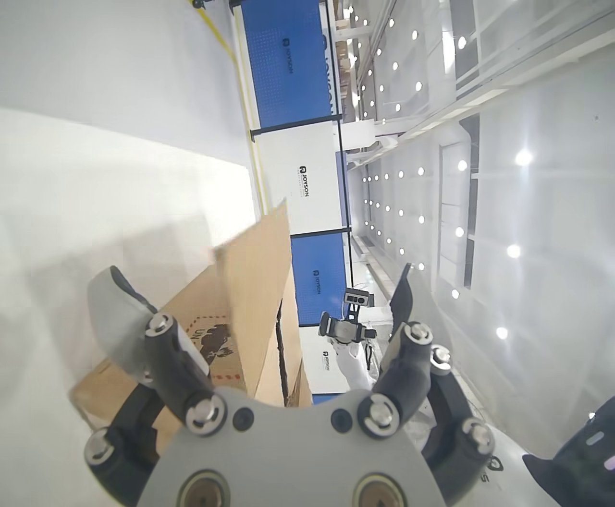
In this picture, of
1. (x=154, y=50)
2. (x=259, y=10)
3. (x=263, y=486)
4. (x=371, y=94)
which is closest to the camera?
(x=263, y=486)

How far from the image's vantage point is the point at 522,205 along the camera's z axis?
12.484 feet

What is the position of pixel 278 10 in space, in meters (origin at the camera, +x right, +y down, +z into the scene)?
(-0.177, -2.821, 2.430)

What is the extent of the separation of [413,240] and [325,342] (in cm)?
465.6

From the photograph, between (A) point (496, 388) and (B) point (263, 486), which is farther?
(A) point (496, 388)

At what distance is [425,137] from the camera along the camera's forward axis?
569.4cm

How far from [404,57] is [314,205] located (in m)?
5.58

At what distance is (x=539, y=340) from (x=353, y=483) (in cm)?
564.7

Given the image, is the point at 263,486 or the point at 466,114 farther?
the point at 466,114

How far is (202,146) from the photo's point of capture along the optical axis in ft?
5.47

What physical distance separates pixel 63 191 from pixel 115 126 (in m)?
1.04

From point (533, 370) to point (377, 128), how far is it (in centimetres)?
571.9

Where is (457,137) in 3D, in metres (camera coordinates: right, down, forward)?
(3.586, -2.645, 4.849)

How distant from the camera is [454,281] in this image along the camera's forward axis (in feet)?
18.03

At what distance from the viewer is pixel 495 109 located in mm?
4055

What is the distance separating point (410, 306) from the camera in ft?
0.32

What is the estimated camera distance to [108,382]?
7.41 inches

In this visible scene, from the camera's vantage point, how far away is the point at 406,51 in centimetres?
536.9

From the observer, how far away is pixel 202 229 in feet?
1.43

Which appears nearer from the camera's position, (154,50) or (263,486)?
(263,486)

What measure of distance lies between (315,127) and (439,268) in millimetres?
5098

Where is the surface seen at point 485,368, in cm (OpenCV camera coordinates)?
(405.6, 232.6, 460.5)

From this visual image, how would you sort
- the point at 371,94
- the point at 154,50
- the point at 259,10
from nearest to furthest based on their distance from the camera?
the point at 154,50 → the point at 259,10 → the point at 371,94
